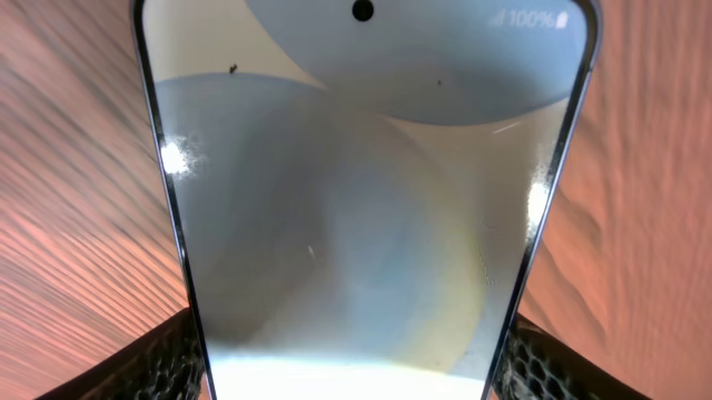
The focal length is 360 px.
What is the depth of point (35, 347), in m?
0.151
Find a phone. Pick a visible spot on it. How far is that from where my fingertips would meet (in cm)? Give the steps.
Where the fingertips would meet: pixel (353, 328), depth: about 9.5 cm
Phone: pixel (364, 118), depth: about 6.6 cm
Forward = object depth - fingertip depth = 6.6 - 9.5 = -2.9 cm
Right of the fingertips: about 0.2 cm
Down from the fingertips: about -4.9 cm
Total distance = sqrt(forward^2 + right^2 + down^2) = sqrt((-2.9)^2 + 0.2^2 + (-4.9)^2) = 5.7 cm
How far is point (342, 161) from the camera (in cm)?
6.8
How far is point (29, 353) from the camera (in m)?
0.153
